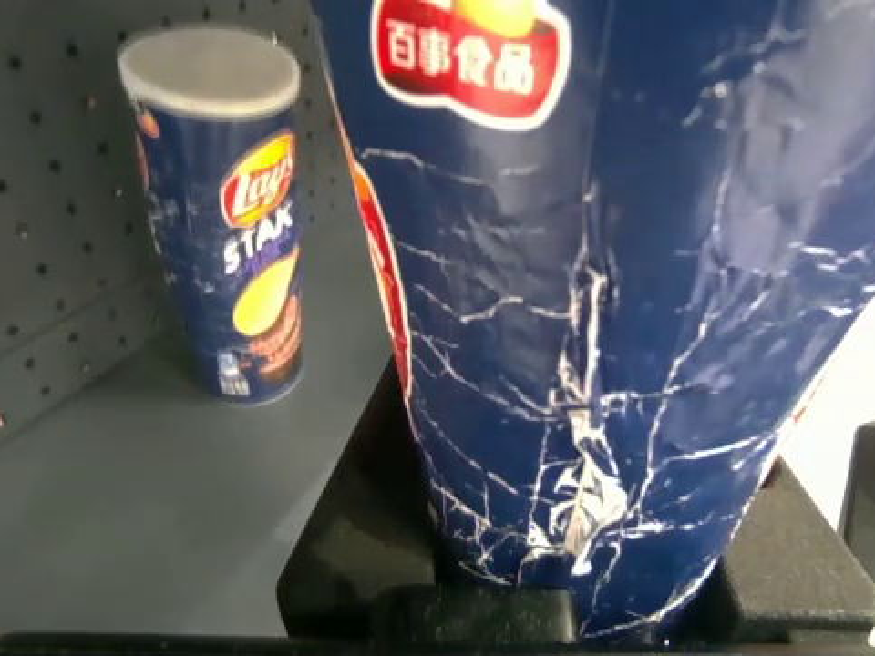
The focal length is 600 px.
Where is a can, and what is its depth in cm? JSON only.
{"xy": [208, 73], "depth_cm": 24.5}
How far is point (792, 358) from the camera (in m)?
0.052
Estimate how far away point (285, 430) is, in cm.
36.4
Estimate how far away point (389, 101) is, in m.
0.045
